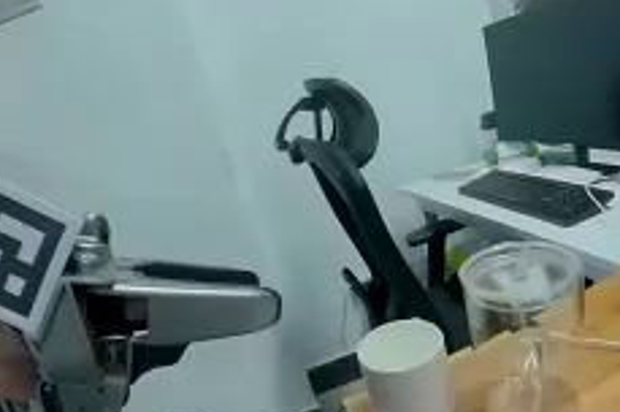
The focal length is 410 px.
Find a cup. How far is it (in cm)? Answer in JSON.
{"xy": [404, 375], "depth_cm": 33.5}
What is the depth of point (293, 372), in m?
1.363
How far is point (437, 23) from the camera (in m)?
1.349
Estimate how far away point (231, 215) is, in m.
1.184
